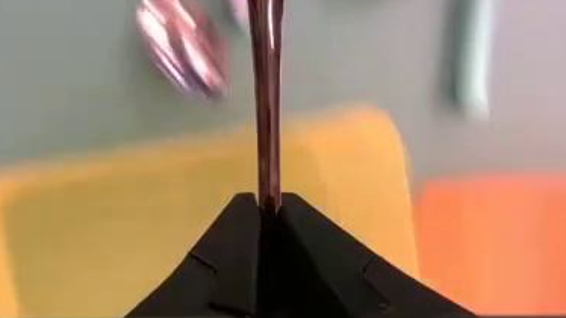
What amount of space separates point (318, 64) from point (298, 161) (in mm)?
55

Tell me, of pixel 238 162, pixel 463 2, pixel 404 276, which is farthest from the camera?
pixel 463 2

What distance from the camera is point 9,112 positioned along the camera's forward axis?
0.21m

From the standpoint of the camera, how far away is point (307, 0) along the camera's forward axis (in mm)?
272

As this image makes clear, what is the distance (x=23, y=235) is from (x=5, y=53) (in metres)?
0.08

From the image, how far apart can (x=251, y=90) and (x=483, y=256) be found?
18.8cm

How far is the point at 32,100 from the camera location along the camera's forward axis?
215mm

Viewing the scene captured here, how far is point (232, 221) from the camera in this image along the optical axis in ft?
0.29

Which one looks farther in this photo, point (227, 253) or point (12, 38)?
point (12, 38)

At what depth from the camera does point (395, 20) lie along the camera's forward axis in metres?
0.30

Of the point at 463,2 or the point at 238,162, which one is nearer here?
the point at 238,162

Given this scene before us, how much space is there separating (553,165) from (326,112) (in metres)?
0.18

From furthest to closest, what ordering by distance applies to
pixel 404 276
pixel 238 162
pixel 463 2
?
pixel 463 2 > pixel 238 162 > pixel 404 276

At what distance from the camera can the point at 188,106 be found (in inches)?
9.67

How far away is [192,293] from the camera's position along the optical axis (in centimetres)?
6.4

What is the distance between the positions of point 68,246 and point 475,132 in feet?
0.82

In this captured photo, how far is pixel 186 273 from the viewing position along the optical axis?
0.227 ft

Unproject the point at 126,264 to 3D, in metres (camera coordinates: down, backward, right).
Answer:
(0.052, -0.238, -0.077)

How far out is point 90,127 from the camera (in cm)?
22.6

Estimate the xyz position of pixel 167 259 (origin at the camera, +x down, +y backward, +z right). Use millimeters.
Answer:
(51, -246, -59)

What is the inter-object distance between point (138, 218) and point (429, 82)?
0.621ft

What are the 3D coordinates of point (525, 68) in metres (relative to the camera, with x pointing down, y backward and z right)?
(-0.060, -0.339, 0.159)

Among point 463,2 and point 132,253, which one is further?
point 463,2
